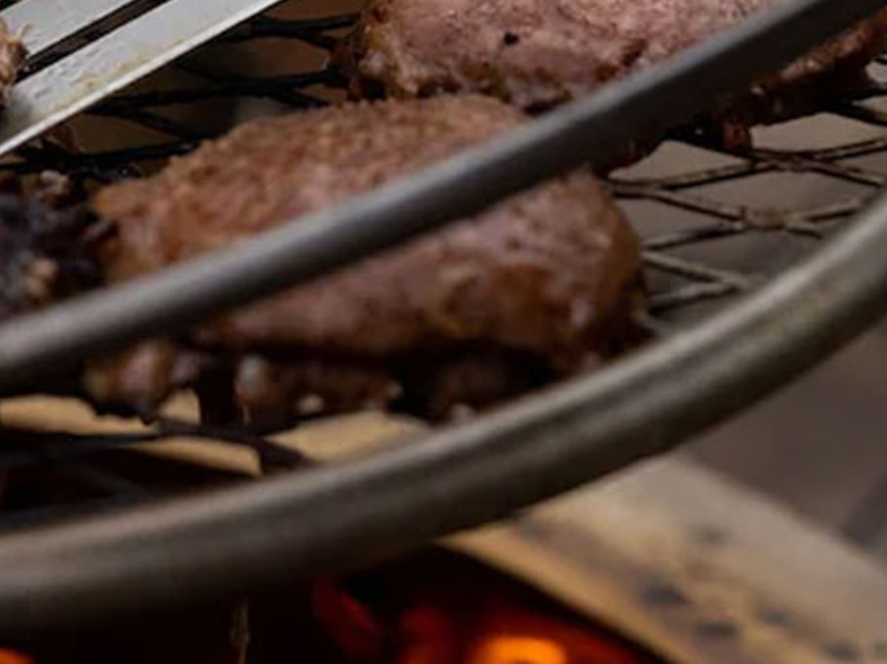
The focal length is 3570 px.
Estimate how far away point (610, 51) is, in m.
0.69
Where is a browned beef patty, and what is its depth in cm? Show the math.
Position in the image: (387, 299)
Edges: (104, 262), (637, 278)
Size in the image = √((637 − 104)² + (278 − 262)²) = 533 px
Real size ≈ 9.2 cm
Depth = focal length × real size ÷ size in the image = 3570 × 9.2 ÷ 533 = 61.6 cm
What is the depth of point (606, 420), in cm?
58.0
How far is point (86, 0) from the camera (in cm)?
69.4
